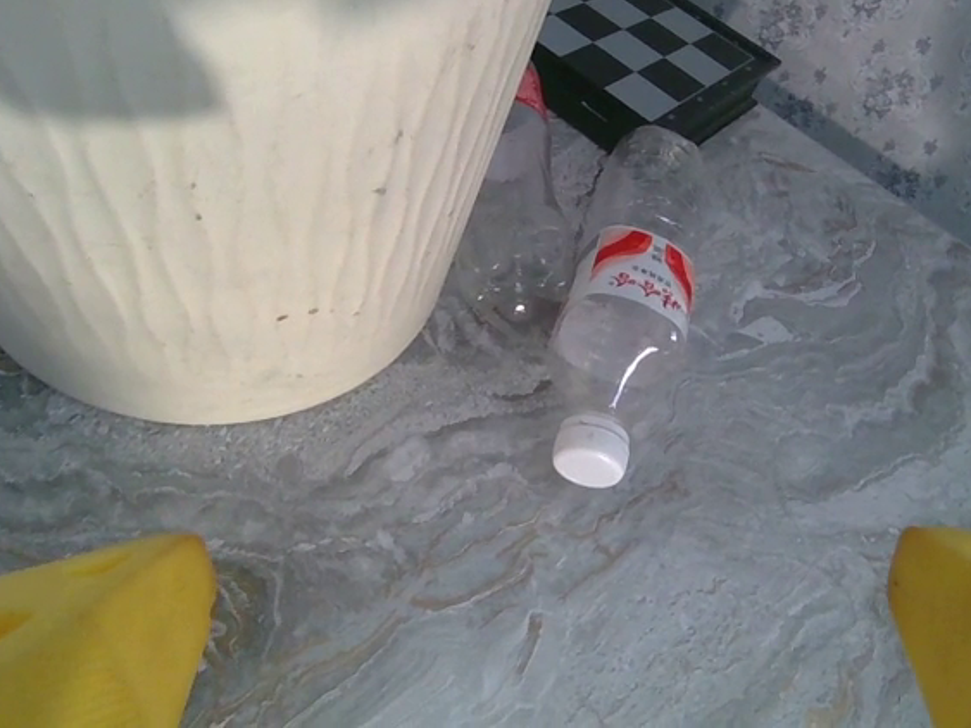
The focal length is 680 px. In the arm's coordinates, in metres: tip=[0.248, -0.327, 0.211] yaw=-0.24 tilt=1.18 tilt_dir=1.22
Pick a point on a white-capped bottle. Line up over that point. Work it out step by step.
White-capped bottle: pixel (625, 306)
Spot straight below the gripper: below the picture
Offset right in the picture ≈ 0.071 m
Offset up in the picture ≈ 0.170 m
Picture right, in the arm's axes = (cos(yaw), sin(yaw)) = (cos(-0.24), sin(-0.24)) = (0.971, -0.238)
Picture up, in the arm's axes = (-sin(yaw), cos(yaw)) = (0.238, 0.971)
Move = offset right × picture right + offset up × picture up = 0.071 × (0.971, -0.238) + 0.170 × (0.238, 0.971) = (0.109, 0.148) m
Goal = tip + move = (0.248, -0.327) + (0.109, 0.148) = (0.357, -0.179) m
Distance to move = √(0.109² + 0.148²) = 0.184 m
Lined up before moving (within 0.02 m)? 0.184 ≥ 0.02, so no
